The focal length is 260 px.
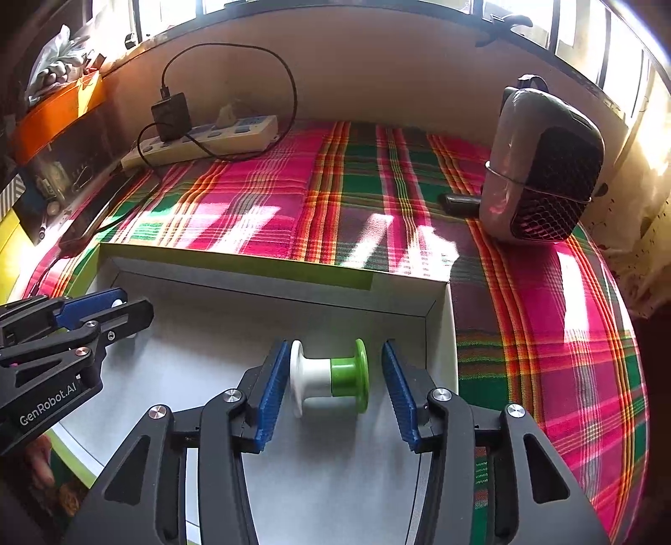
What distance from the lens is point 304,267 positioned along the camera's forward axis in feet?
0.404

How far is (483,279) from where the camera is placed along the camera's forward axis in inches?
6.45

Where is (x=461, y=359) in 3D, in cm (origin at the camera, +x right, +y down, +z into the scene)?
(7.3, 4.5, 13.0)

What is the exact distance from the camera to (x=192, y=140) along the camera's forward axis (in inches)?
10.21

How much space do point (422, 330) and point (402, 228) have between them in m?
0.088

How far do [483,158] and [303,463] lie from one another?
0.396 meters

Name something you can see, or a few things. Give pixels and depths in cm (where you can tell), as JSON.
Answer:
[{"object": "grey mesh speaker", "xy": [545, 168]}, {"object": "white-and-green spool", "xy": [329, 377], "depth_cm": 10.1}, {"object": "box floor", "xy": [235, 335], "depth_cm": 13.6}]

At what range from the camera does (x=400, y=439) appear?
0.104 meters

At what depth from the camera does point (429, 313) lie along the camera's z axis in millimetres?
133

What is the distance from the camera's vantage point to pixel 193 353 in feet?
0.422

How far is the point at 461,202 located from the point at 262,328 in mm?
198

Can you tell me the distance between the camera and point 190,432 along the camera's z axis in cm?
6.2

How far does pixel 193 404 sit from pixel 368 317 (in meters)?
0.109

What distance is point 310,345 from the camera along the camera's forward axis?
13.4cm

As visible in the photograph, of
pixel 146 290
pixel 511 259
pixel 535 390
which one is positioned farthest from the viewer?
pixel 511 259

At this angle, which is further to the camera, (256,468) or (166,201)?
(166,201)

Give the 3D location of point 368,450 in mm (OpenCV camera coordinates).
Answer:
(17, 80, 102)

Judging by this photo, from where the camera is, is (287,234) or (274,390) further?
(287,234)
